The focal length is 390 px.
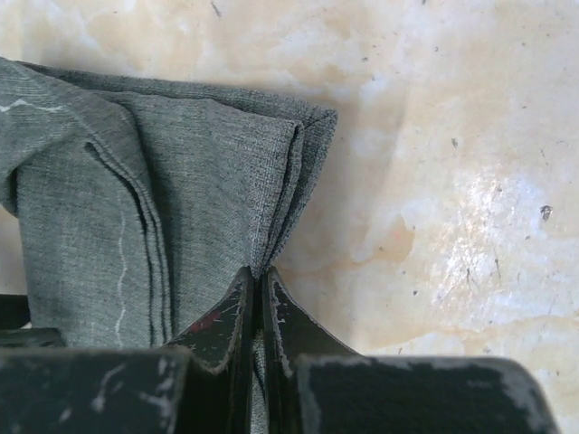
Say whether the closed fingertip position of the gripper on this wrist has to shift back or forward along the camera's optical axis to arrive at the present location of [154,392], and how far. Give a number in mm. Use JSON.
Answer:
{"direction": "back", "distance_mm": 118}

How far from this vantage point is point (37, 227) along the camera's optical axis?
185 millimetres

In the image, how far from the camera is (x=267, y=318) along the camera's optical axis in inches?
3.69

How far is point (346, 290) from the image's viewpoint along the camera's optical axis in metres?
0.180

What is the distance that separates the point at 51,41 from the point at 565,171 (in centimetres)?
23.2

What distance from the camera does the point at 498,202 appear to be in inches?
6.25

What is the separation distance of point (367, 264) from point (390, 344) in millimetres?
39

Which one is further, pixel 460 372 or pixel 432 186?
pixel 432 186

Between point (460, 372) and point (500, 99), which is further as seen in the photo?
point (500, 99)

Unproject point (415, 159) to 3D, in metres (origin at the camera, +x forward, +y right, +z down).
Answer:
(0.162, 0.051, -0.023)

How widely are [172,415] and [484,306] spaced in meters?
0.167

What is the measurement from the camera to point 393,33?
0.503ft

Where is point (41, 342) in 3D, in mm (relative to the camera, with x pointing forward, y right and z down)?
(178, -118, 59)

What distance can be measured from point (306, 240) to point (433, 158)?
6.4cm

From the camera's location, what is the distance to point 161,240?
0.586 feet

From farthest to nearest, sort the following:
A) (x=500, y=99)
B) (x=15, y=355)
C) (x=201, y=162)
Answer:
(x=201, y=162), (x=500, y=99), (x=15, y=355)

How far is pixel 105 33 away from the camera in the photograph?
177 mm

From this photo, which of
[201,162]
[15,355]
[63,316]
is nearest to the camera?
[15,355]

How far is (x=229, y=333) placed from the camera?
0.083 metres

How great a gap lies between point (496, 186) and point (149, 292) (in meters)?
0.160

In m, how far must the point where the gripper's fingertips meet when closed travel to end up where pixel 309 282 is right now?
0.040

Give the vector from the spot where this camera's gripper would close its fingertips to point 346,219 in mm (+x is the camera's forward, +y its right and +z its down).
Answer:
(24, 36, -20)

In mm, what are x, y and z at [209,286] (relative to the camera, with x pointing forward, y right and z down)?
(183, -38, 33)

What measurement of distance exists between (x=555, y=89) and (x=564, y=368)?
4.47 inches

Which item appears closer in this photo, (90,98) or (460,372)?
(460,372)

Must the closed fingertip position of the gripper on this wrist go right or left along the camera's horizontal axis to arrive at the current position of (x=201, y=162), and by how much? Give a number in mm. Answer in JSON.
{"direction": "left", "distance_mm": 28}

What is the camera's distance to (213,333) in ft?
0.273
